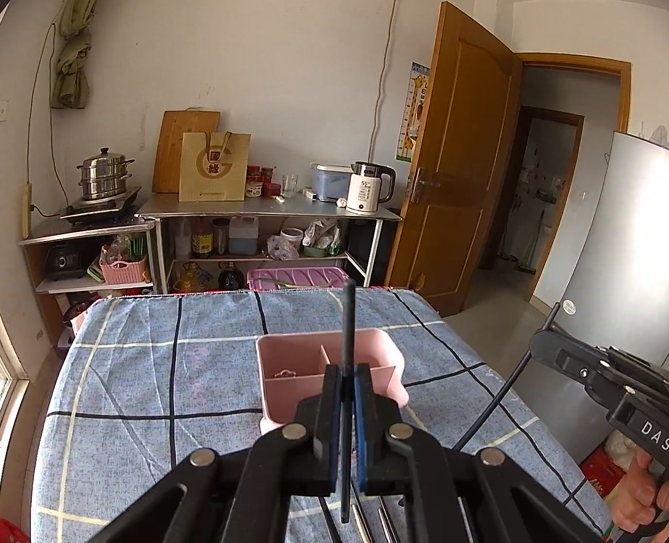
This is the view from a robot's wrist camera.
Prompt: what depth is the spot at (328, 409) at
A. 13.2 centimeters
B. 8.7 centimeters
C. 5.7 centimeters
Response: B. 8.7 centimeters

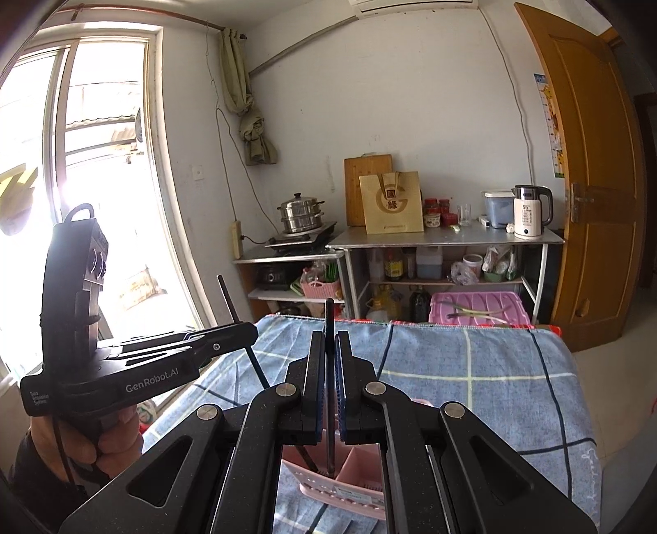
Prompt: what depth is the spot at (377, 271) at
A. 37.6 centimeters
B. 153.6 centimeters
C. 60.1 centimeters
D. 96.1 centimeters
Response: B. 153.6 centimeters

